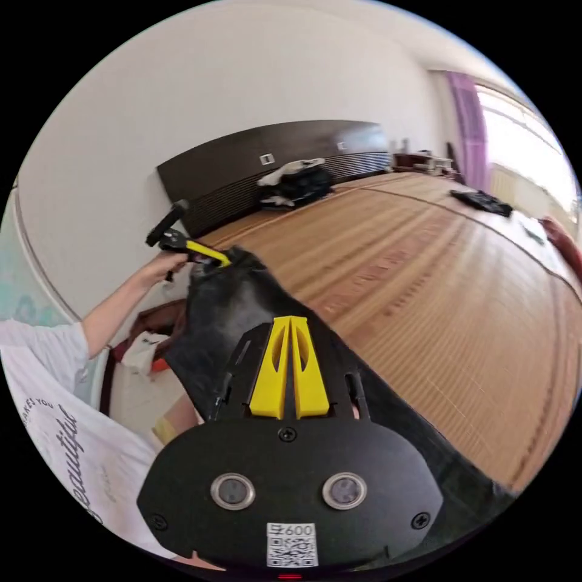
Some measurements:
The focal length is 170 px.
1. Report the depth value at pixel (328,160).
[A] 199.6 cm
[B] 110.2 cm
[B] 110.2 cm
2. Of pixel (359,333) and pixel (317,393), which has the smaller depth?
[A] pixel (317,393)
[B] pixel (359,333)
[A] pixel (317,393)
3. Depth estimate for pixel (267,253), please.
[A] 59.0 cm
[B] 128.3 cm
[C] 279.3 cm
[D] 607.9 cm
[A] 59.0 cm
4. Pixel (413,240) and pixel (260,192): which of them is farther from the lens?
[A] pixel (260,192)
[B] pixel (413,240)
[A] pixel (260,192)
